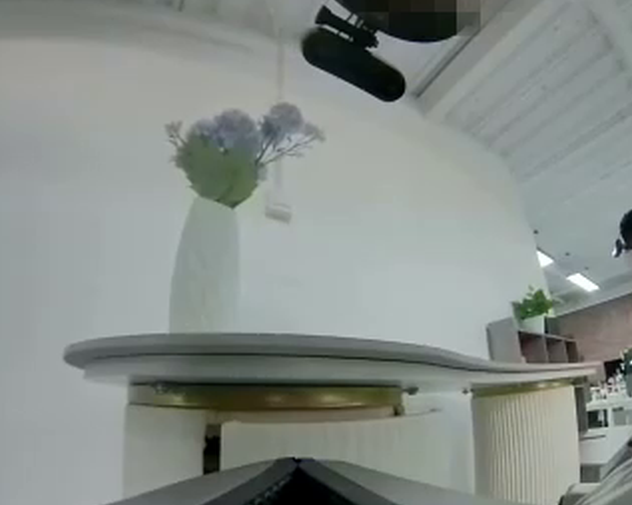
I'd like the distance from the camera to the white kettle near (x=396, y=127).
Not in the image.
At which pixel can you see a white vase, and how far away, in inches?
(x=206, y=266), 11.6 inches
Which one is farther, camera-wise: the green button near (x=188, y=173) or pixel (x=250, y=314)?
No green button in view.
